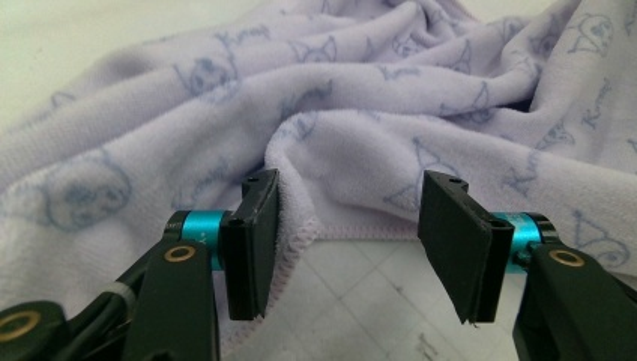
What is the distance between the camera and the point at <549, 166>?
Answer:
11.7 cm
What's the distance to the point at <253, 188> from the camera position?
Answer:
8.7 cm
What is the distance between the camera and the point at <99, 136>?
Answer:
10.8 cm
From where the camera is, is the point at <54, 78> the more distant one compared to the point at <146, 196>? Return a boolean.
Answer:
true
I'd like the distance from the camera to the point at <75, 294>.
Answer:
9.3 cm
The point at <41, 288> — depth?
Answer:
8.8 cm
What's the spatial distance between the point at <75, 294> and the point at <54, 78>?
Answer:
13.8 cm
